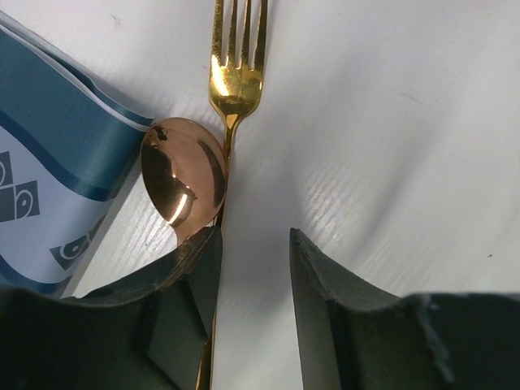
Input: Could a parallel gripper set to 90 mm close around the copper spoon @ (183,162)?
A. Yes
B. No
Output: A
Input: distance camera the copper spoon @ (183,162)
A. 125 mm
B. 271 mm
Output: A
